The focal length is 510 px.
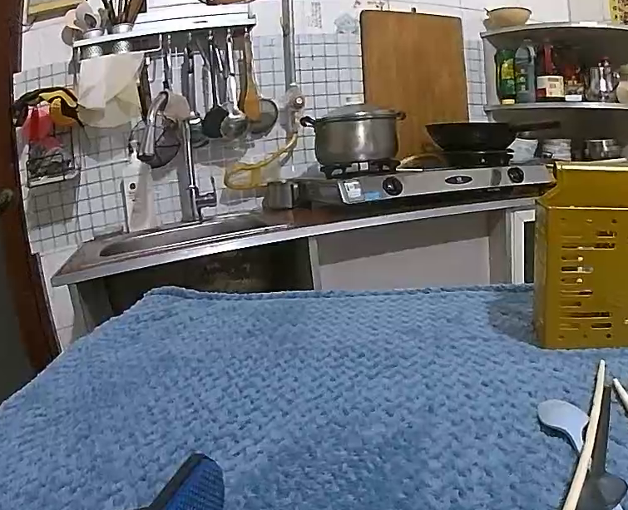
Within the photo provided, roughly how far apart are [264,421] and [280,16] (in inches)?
63.54

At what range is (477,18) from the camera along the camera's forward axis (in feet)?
6.26

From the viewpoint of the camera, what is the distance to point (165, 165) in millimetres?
1621

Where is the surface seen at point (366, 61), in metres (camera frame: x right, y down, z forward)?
(0.163, -0.702, 1.777)

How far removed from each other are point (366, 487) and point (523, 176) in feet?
4.57

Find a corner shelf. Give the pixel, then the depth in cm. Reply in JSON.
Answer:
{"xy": [577, 68], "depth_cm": 181.9}

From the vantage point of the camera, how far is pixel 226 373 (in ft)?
1.48

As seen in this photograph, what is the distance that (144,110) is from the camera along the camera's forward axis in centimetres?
154.3

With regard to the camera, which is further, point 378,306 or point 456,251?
point 456,251

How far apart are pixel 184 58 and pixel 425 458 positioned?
155.5cm

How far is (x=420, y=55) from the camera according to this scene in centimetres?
183.2

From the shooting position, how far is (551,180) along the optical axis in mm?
1520

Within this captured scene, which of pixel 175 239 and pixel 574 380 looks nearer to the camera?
pixel 574 380

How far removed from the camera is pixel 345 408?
1.209ft

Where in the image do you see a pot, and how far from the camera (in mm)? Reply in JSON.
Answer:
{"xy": [353, 134], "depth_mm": 1422}

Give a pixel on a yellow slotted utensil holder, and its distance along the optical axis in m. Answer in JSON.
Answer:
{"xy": [615, 277], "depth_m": 0.390}

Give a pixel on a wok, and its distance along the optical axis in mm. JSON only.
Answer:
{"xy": [472, 134], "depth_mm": 1546}

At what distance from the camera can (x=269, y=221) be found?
4.555 ft

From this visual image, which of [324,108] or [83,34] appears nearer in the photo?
[83,34]

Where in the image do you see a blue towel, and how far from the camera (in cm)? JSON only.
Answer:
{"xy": [348, 418], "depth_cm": 35.6}

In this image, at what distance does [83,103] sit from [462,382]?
4.519 feet

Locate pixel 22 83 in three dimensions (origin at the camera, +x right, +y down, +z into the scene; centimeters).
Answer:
(-98.4, -57.4, 143.5)

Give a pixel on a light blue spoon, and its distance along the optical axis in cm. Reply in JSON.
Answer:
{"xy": [561, 416], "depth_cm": 30.6}
